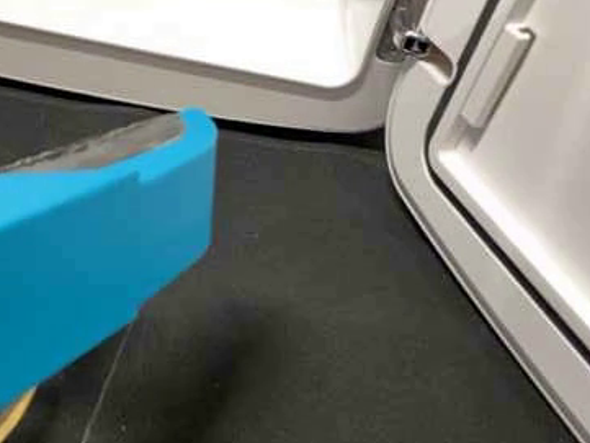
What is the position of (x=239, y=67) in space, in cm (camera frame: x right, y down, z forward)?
(-2.2, -6.1, 28.3)

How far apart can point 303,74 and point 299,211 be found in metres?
0.06

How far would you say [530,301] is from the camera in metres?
0.23

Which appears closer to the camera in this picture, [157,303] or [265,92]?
[157,303]

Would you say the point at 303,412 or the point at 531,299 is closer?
the point at 303,412

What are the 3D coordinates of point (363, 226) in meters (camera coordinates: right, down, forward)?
(0.025, 0.002, 0.270)

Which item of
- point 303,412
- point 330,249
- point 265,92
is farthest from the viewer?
point 265,92

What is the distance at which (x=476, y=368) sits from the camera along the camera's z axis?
23.1 cm

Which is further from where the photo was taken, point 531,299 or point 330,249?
point 330,249

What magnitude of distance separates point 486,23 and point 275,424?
0.14 m

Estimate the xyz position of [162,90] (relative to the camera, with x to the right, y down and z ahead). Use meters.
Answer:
(-0.054, -0.053, 0.288)

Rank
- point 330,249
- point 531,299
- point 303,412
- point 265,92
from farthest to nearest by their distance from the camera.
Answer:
point 265,92, point 330,249, point 531,299, point 303,412

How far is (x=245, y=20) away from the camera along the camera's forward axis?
310mm

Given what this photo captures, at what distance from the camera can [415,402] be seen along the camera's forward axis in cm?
21.6

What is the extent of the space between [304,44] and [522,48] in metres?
0.11

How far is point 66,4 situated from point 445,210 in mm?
172

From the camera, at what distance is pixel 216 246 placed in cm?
24.6

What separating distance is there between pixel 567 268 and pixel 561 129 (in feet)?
0.14

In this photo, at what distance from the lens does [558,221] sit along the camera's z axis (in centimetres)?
22.4

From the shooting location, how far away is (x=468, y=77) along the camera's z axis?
0.796 ft

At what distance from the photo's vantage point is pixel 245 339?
219 millimetres

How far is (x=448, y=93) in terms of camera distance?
25.3 cm
